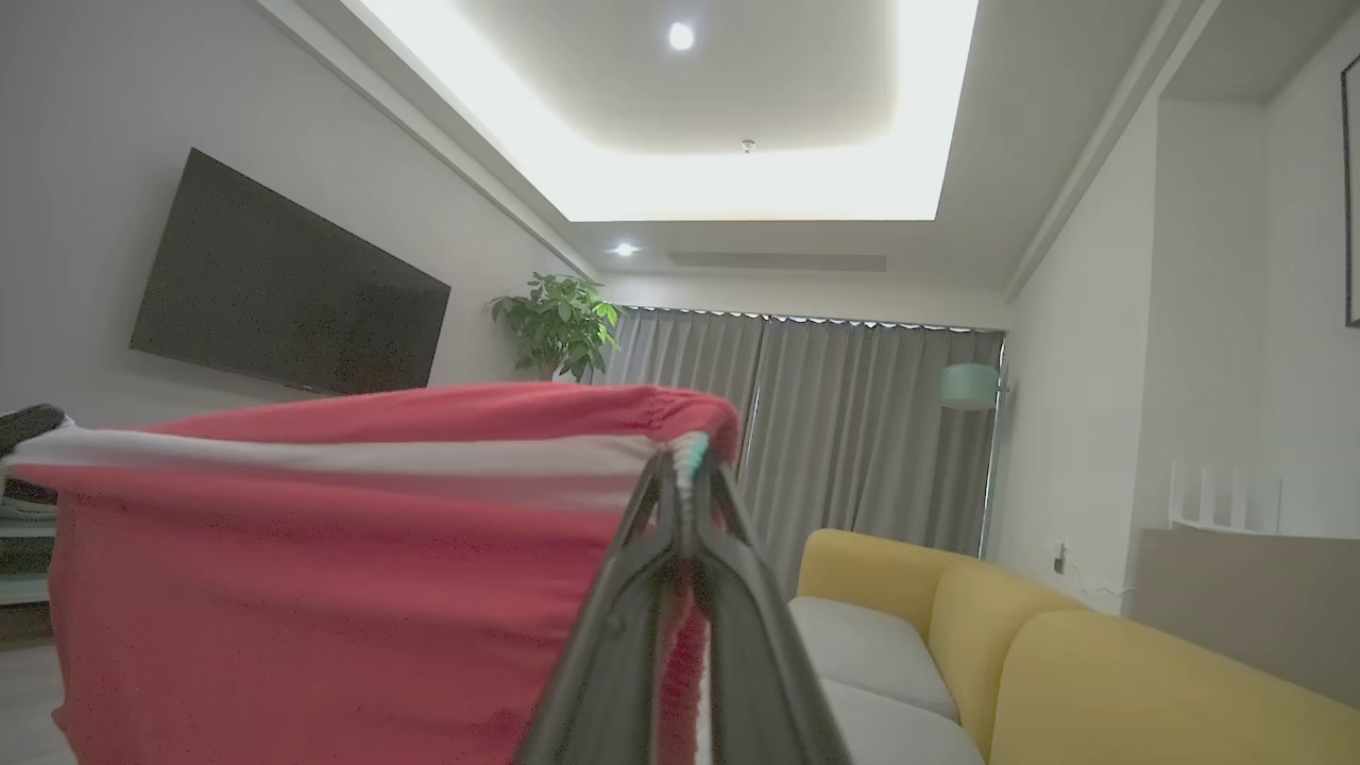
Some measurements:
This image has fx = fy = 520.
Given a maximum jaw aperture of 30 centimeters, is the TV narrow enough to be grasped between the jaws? no
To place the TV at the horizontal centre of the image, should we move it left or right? right
